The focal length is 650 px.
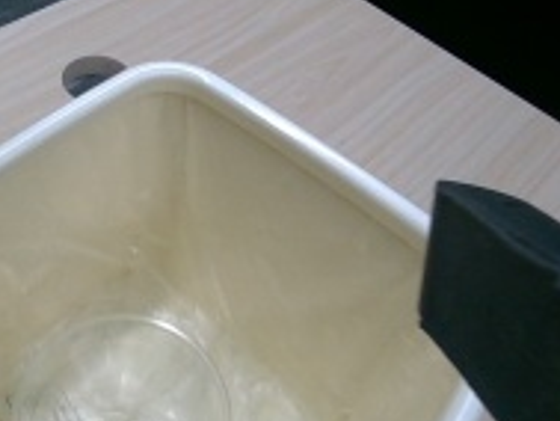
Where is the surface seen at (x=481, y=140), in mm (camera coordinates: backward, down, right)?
(-495, -51, 140)

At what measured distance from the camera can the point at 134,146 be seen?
0.256 meters

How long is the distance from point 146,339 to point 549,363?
257mm

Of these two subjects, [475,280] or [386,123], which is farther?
[386,123]

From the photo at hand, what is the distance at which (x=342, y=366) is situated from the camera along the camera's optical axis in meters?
0.290

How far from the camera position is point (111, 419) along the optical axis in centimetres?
29.2

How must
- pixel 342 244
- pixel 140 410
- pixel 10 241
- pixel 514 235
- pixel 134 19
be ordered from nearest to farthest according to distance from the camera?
pixel 514 235, pixel 10 241, pixel 342 244, pixel 140 410, pixel 134 19

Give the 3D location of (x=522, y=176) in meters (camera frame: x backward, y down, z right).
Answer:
(-0.484, -0.025, 0.163)

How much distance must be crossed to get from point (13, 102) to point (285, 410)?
254 mm

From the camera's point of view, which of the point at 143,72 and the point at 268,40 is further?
the point at 268,40

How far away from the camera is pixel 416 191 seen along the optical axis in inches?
17.62

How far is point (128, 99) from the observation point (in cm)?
23.3

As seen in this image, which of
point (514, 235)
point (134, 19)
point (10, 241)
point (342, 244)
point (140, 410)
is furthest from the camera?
point (134, 19)

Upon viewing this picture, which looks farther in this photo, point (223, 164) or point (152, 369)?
point (152, 369)

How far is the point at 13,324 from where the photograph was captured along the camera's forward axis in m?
0.263

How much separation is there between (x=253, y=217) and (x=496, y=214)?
0.182 meters

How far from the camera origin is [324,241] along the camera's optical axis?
0.834 feet

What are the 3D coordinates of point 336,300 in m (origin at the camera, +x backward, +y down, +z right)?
(-0.269, 0.036, 0.021)

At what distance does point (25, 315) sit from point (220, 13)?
32.2 cm

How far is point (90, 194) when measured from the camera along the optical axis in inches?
9.90

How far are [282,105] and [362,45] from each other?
0.105 metres

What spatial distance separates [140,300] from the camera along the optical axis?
320 mm

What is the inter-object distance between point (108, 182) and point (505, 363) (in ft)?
0.643
